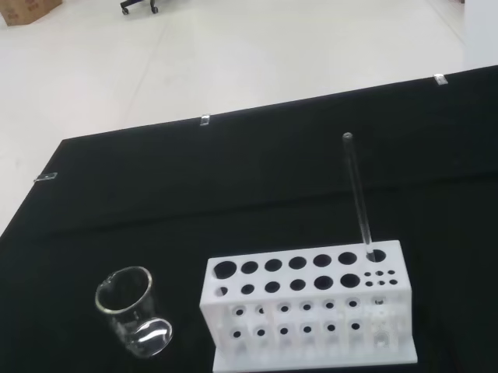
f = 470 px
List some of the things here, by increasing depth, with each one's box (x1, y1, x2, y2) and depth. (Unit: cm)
1. glass stirring rod: [342, 132, 376, 262]; 45.1 cm
2. clear glass beaker: [95, 267, 173, 358]; 59.4 cm

